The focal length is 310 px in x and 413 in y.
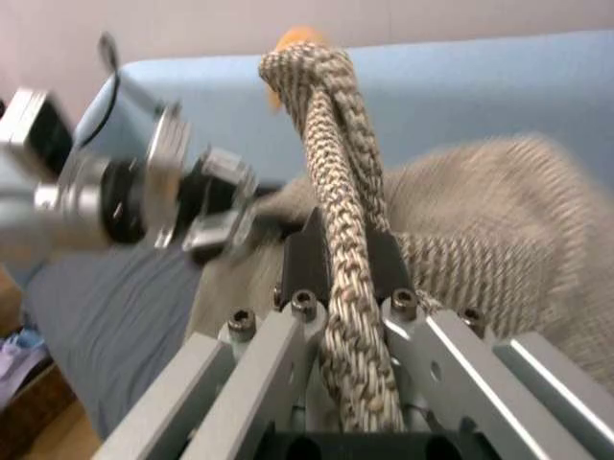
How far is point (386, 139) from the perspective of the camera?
653 millimetres

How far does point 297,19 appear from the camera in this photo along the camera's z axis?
2.296 feet
